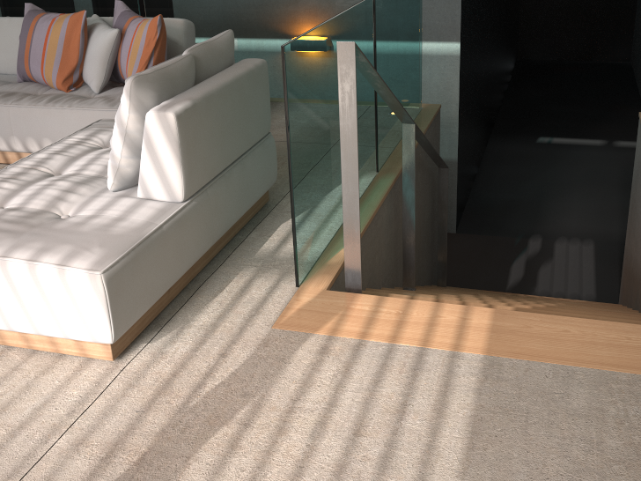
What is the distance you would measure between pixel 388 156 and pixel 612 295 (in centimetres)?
249

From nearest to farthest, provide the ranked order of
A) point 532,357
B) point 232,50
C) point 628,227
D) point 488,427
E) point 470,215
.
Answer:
1. point 488,427
2. point 532,357
3. point 232,50
4. point 628,227
5. point 470,215

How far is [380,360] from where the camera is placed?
2.67m

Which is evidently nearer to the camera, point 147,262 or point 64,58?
point 147,262

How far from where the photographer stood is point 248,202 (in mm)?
3625

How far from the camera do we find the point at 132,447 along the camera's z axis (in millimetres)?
2326

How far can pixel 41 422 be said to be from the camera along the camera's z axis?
2.46 meters

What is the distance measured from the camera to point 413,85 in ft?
16.8

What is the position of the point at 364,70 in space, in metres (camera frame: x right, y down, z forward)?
(0.18, -0.69, 3.13)

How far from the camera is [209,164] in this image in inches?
126

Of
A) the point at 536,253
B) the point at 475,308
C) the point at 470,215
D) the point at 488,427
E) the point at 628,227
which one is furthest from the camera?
the point at 470,215

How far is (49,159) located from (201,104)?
873mm

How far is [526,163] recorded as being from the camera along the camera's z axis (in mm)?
8765

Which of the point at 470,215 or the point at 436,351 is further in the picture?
the point at 470,215

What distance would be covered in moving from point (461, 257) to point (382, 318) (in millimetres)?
3895

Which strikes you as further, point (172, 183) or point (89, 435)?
point (172, 183)

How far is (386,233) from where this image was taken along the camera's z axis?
13.7 ft

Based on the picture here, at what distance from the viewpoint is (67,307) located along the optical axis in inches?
103

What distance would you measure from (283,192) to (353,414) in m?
1.92

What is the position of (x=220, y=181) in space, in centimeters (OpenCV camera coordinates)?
(-43, -26, 333)

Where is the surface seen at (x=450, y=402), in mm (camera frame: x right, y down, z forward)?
(405, 501, 2446)

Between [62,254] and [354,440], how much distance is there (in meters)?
1.16

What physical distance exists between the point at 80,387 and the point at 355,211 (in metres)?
1.19
